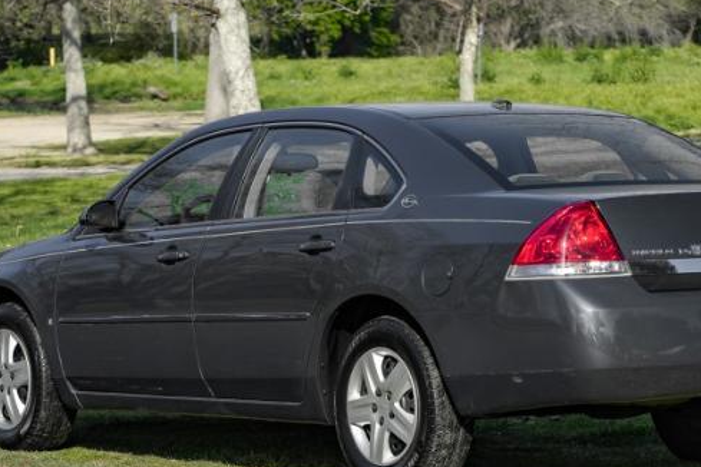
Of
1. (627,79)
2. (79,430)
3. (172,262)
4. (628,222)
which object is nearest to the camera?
(628,222)

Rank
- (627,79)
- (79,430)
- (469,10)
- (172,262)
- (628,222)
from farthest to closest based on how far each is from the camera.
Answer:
(627,79) → (469,10) → (79,430) → (172,262) → (628,222)

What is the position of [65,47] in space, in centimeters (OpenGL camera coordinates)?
(-525, 341, -3814)

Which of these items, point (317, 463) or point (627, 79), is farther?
point (627, 79)

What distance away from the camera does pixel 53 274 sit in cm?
1031

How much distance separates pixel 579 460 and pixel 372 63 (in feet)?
205

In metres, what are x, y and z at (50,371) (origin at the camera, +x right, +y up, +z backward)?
(-1.50, -0.70, -10.31)

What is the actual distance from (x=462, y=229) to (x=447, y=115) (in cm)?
98

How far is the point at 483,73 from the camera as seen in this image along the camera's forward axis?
59.9 m

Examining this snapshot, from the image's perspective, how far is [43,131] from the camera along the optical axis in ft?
156

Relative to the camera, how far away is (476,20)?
41554 millimetres

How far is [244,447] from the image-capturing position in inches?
412

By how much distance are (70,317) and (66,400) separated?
45 centimetres

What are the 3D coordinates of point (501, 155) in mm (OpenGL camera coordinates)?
(629, 326, -8554)

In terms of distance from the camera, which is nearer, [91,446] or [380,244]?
[380,244]

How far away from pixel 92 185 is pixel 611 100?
1950 centimetres

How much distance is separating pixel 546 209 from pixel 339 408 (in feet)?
4.67

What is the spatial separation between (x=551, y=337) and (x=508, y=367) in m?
0.23

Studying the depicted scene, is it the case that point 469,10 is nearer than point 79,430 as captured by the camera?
No

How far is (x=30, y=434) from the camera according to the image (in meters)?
10.4

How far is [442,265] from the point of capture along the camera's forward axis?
817cm

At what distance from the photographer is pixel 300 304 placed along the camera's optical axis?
8830 mm

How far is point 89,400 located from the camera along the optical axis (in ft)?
33.2
